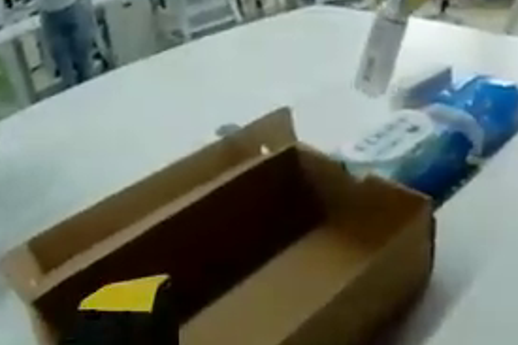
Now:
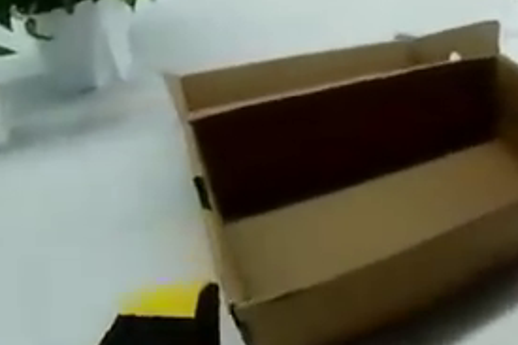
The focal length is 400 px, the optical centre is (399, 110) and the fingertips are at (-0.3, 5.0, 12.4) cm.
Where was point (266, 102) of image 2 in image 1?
[97, 261]
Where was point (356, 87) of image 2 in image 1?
[176, 218]
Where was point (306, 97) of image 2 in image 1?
[134, 241]
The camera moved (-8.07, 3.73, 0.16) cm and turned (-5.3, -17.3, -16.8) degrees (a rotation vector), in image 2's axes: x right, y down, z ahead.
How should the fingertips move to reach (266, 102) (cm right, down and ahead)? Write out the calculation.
Match in image 1: (97, 261)
Lens distortion: too large to triangulate
Estimated depth ~ 27.5 cm
Right of the camera ~ -9.5 cm
Down from the camera ~ -0.5 cm
Offset = (right, down, depth) - fingertips = (-9.5, -0.5, 27.5) - (-0.3, 5.0, 12.4) = (-9.2, -5.5, 15.1) cm
Between the fingers? no
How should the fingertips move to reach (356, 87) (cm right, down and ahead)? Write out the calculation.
Match in image 1: (176, 218)
Lens distortion: too large to triangulate
Estimated depth ~ 31.1 cm
Right of the camera = (x - centre x) * depth / focal length = (356 - 399) * 31.1 / 400 = -3.3 cm
Down from the camera = (y - centre y) * depth / focal length = (87 - 110) * 31.1 / 400 = -1.8 cm
Offset = (right, down, depth) - fingertips = (-3.3, -1.8, 31.1) - (-0.3, 5.0, 12.4) = (-3.0, -6.8, 18.7) cm
Between the fingers? no
